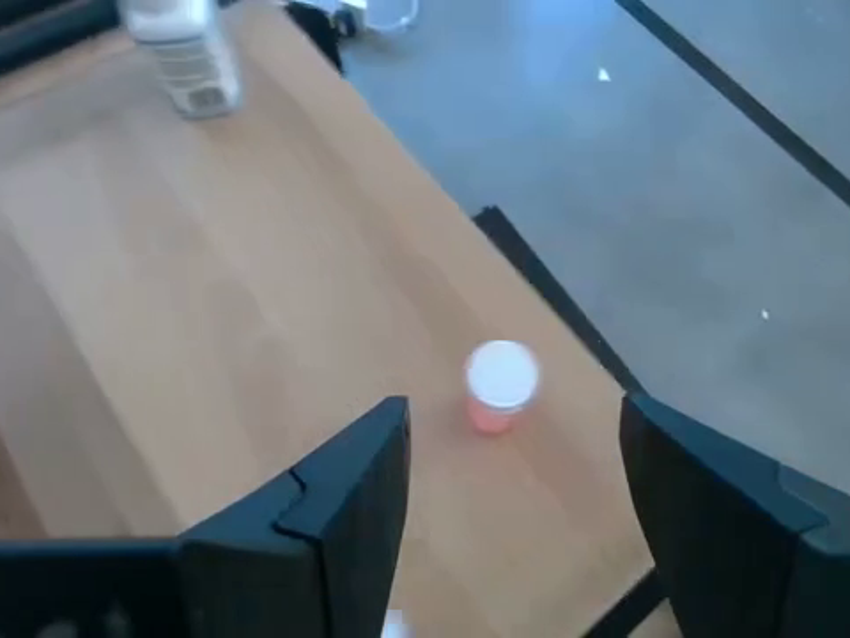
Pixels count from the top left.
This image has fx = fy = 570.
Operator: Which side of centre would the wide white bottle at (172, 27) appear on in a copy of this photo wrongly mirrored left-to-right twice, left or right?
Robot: left
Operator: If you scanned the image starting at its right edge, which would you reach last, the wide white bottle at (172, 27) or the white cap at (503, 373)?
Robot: the wide white bottle
